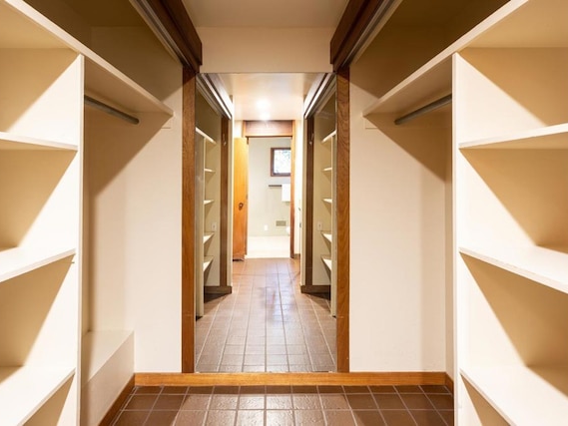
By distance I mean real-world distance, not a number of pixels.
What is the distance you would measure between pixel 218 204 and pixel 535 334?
6.74 feet

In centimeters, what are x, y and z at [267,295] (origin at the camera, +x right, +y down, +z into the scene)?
(-14, 69, 317)

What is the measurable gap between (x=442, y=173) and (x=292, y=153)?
149cm

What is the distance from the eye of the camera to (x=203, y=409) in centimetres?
212

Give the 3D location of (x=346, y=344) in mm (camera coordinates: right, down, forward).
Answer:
(393, 826, 2414)

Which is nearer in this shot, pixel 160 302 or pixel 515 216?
pixel 515 216

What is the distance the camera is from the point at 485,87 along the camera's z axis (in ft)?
3.93

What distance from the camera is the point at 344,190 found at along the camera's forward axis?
94.5 inches

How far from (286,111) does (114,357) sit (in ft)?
7.19

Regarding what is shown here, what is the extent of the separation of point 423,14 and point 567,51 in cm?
120

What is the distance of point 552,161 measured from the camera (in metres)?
1.22

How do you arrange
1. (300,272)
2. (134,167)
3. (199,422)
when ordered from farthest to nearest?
(300,272)
(134,167)
(199,422)

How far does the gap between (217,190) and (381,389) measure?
171cm

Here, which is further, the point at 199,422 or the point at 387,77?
the point at 387,77

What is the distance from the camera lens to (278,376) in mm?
2389

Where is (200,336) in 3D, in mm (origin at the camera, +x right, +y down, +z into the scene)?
(-561, 827, 2545)

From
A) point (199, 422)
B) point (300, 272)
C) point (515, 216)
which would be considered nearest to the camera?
point (515, 216)

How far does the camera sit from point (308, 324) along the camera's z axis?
9.37 ft

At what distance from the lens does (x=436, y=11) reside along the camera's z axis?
7.11ft

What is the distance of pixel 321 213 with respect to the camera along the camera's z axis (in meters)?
2.92

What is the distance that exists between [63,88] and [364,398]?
2171 millimetres

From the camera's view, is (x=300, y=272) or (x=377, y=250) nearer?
(x=377, y=250)

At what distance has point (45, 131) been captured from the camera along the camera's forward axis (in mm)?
1199
